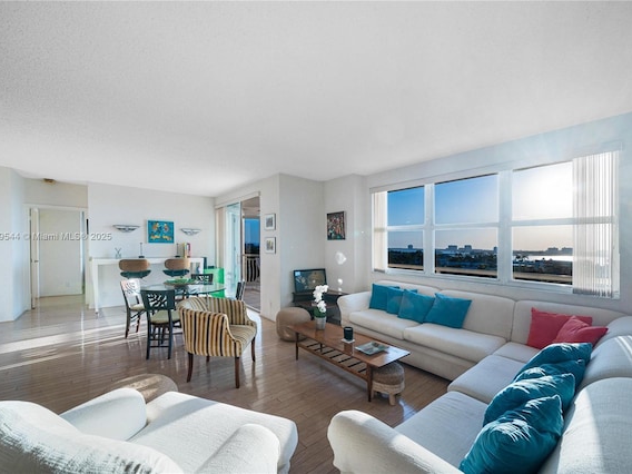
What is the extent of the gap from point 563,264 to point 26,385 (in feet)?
19.3

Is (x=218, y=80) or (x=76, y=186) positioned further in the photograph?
(x=76, y=186)

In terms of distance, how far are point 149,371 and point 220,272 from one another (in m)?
3.67

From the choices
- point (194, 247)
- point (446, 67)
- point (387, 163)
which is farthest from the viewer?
point (194, 247)

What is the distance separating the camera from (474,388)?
1814mm

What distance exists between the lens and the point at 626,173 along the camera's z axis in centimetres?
238

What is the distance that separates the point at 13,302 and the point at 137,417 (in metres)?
5.67

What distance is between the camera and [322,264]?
538cm

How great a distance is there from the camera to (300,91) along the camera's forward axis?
2165mm

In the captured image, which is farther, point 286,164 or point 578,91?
point 286,164

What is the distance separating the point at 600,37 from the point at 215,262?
7635 millimetres

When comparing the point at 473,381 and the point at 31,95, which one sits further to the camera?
the point at 31,95

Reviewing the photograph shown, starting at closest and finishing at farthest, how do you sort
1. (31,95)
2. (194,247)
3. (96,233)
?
1. (31,95)
2. (96,233)
3. (194,247)

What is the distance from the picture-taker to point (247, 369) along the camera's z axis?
10.1ft

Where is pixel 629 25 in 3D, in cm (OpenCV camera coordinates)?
(181, -122, 143)

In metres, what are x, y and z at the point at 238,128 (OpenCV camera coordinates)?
(-0.84, -1.20, 2.90)

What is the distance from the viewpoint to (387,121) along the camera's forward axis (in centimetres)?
268

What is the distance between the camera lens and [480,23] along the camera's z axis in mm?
1452

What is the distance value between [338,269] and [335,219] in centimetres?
99

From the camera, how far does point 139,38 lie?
1634mm

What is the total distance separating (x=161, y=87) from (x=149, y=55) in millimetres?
388

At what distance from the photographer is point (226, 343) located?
2.71 meters

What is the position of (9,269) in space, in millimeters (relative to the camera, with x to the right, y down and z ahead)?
(-5425, 580, 4821)
